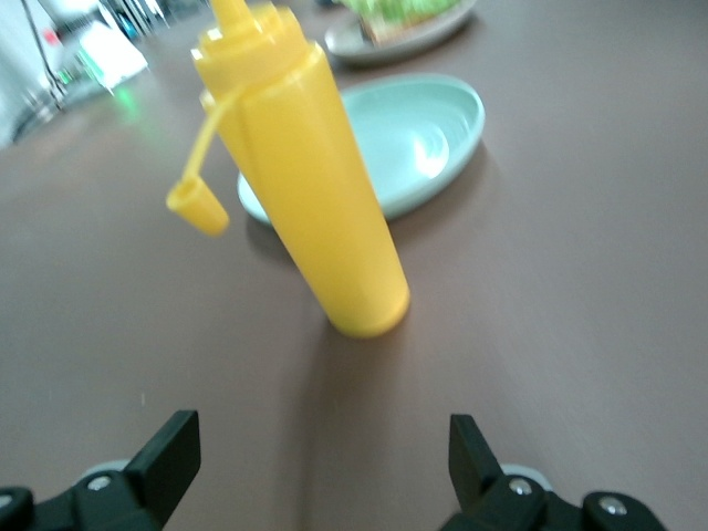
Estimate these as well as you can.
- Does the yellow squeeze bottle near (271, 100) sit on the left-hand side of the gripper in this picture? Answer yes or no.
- yes
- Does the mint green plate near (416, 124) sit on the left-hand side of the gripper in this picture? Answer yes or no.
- no
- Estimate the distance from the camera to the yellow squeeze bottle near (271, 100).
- around 13.8 centimeters
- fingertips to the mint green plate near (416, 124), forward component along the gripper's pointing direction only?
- around 21.6 centimeters
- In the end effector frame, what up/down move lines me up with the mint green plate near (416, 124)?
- 15.7 centimeters up
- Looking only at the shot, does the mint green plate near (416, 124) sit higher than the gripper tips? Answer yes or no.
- yes
